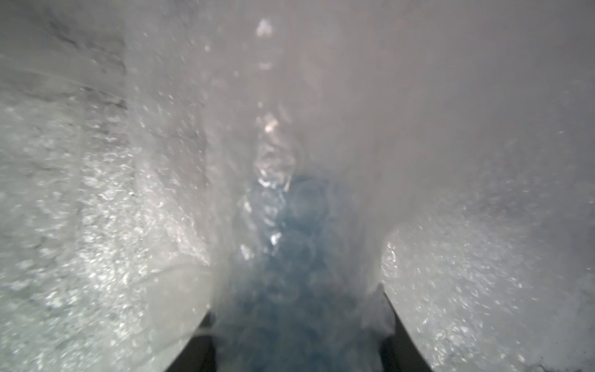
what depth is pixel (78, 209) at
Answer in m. Close to 0.133 meters.
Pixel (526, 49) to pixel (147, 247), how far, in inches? I get 12.7 inches.
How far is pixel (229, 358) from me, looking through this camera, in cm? I'd estimate 6.2 centimeters.
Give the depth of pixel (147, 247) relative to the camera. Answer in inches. It's roughly 5.5 inches from the lens.
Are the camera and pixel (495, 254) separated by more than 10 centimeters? yep
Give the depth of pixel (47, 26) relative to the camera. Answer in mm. Maybe 124 millimeters.
